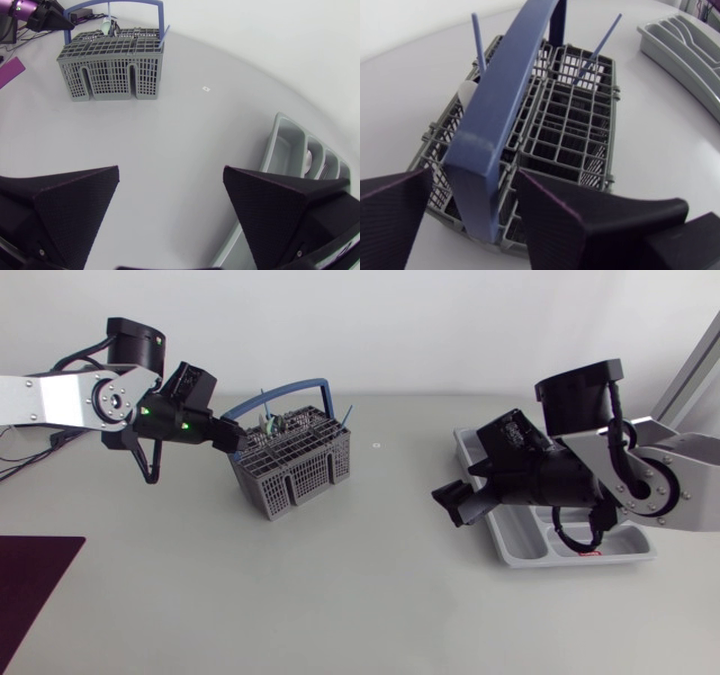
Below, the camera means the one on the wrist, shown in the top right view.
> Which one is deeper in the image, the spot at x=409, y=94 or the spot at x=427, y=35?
the spot at x=427, y=35
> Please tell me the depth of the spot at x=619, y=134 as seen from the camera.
about 34.4 centimeters
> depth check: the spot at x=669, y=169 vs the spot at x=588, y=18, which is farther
the spot at x=588, y=18
